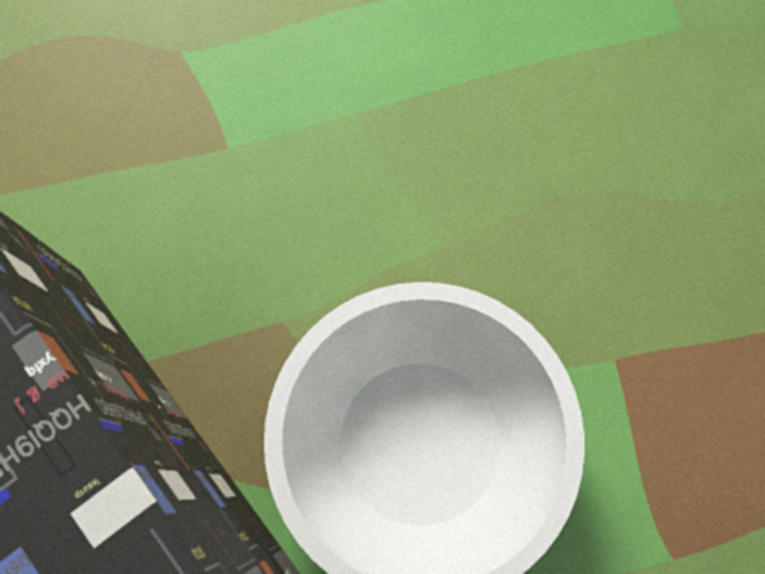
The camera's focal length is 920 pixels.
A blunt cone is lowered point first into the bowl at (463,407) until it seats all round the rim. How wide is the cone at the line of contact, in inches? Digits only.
2.9
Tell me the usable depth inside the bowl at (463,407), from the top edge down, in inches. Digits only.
1.0
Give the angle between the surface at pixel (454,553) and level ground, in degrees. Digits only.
50
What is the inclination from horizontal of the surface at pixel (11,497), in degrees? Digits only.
0
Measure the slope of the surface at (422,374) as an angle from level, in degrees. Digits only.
0
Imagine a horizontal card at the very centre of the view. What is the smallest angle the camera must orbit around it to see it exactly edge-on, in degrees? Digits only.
78
